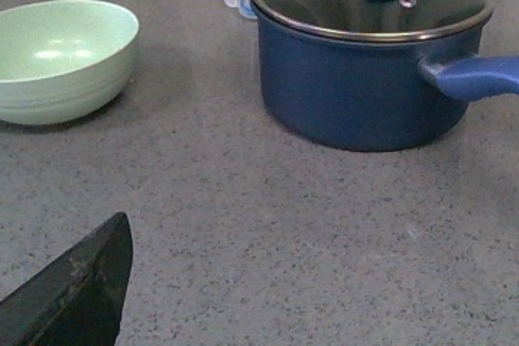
Question: How far in the gripper's pointing direction does the green bowl seen at x=46, y=62 lie beyond the fingertips? In mm, please.
Answer: Projected onto the approach axis, the distance from the fingertips to the green bowl seen at x=46, y=62 comes to 348 mm.

Question: Is the green bowl seen at x=46, y=62 right of the gripper or left of it?
Answer: The green bowl seen at x=46, y=62 is positioned to the gripper's left.

